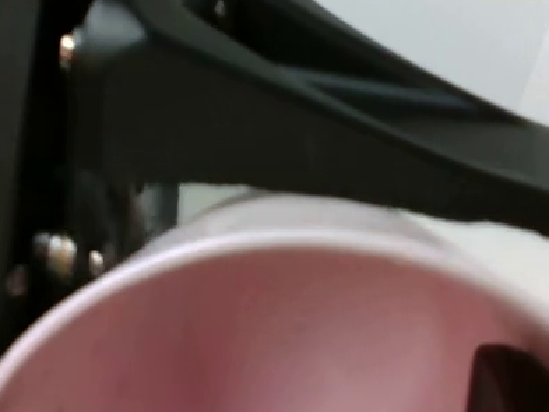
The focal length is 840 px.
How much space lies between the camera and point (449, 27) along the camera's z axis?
128.2 cm

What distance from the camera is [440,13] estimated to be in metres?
1.271

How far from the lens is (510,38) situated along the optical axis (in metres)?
1.293

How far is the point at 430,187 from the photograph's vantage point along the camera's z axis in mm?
120

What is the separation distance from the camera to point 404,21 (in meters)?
1.276

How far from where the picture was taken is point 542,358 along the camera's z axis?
0.365ft

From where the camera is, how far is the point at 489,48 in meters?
1.300
